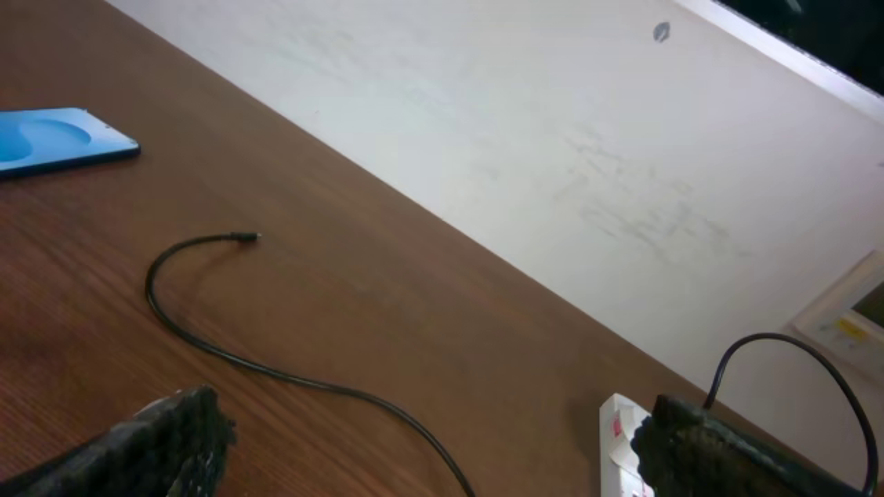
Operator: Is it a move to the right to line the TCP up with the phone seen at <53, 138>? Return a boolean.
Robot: False
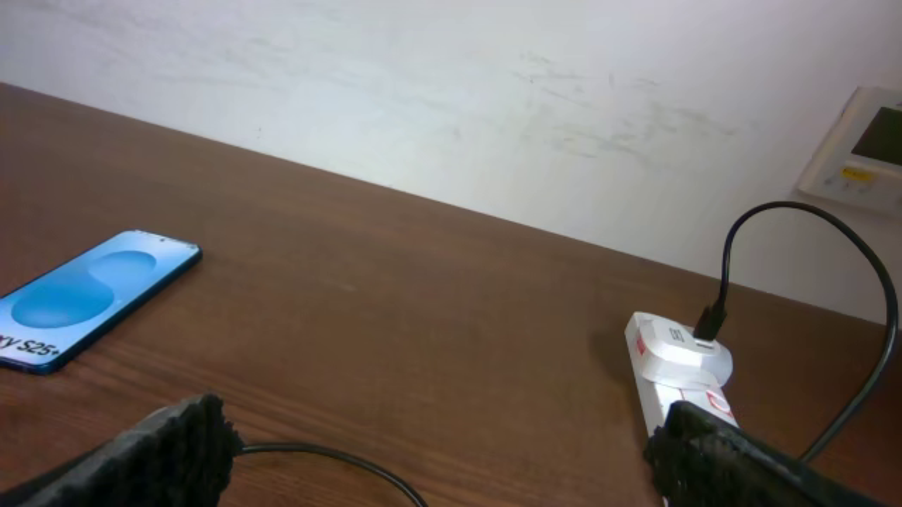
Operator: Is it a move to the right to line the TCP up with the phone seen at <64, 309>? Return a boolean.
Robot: False
